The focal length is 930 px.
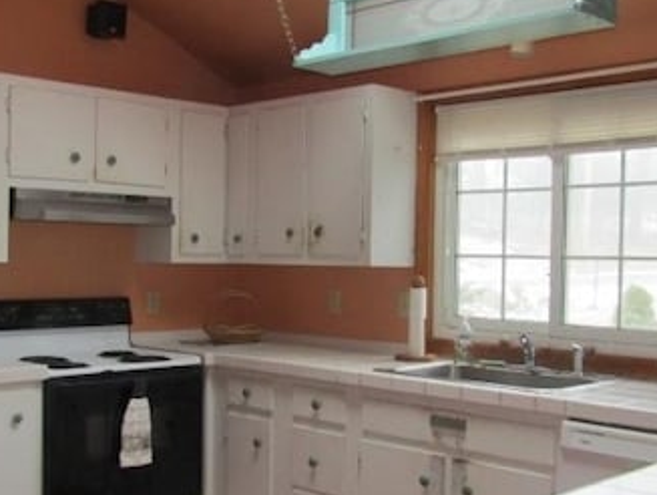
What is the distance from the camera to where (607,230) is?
3.61 meters

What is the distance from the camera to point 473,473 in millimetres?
3131

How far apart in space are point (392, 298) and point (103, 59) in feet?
5.71

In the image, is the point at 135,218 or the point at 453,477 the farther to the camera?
the point at 135,218

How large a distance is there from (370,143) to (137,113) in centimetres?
107

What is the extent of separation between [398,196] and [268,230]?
666 mm

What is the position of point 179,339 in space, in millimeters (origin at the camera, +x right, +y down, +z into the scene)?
(-740, 456, 4614)

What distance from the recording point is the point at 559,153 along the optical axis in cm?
372

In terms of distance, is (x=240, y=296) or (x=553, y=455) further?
(x=240, y=296)

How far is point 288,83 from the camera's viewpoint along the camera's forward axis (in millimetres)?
4654

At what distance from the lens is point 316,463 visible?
144 inches

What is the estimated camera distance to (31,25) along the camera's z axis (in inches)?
161

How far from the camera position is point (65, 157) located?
3.91 meters

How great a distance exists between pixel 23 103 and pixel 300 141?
120cm

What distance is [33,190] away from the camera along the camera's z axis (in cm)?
379

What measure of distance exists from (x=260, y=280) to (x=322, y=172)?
3.17 ft

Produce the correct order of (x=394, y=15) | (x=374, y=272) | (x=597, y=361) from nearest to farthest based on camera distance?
(x=394, y=15)
(x=597, y=361)
(x=374, y=272)

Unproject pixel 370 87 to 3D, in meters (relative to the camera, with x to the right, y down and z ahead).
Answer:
(0.18, -0.67, 3.93)

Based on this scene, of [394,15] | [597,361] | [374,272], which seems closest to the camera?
[394,15]

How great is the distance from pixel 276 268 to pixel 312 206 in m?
0.71

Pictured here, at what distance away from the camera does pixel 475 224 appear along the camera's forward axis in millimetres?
4054

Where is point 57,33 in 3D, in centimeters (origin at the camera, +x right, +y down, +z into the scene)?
(-122, -96, 418)

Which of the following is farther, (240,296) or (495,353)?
(240,296)
